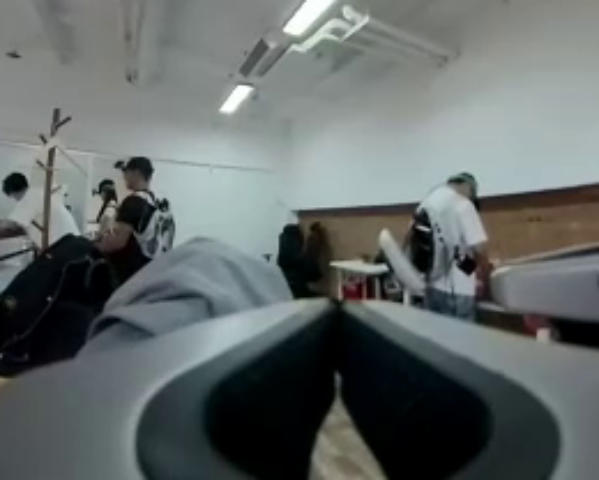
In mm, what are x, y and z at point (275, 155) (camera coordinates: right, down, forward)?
(-438, -1449, 5986)

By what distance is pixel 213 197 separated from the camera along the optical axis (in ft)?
18.665

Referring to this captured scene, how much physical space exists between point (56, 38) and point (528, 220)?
19.452ft

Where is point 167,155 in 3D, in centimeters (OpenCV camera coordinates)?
(-215.0, -126.1, 534.8)

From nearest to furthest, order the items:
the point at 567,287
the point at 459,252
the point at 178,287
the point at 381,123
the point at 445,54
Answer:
the point at 567,287, the point at 178,287, the point at 459,252, the point at 445,54, the point at 381,123

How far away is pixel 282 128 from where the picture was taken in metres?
5.965

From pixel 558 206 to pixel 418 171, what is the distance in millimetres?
1503

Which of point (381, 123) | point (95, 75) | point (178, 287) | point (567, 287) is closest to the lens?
point (567, 287)

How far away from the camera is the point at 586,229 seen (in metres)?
2.050

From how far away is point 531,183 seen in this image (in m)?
2.369

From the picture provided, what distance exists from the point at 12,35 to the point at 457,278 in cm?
629.2

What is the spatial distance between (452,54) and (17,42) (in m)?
6.138

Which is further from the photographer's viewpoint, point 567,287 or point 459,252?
point 459,252

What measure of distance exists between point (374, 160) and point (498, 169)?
5.575 feet

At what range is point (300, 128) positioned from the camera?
18.819ft

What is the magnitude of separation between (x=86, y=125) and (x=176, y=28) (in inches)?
92.46

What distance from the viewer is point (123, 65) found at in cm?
481.1

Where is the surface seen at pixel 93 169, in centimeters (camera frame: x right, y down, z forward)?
(-320.8, -92.0, 497.9)

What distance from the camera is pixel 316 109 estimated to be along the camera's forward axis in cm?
519.8

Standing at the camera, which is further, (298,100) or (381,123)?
(298,100)

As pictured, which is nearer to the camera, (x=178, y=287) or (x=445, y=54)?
(x=178, y=287)

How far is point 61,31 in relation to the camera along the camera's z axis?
146.27 inches

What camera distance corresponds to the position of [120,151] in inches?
200.01
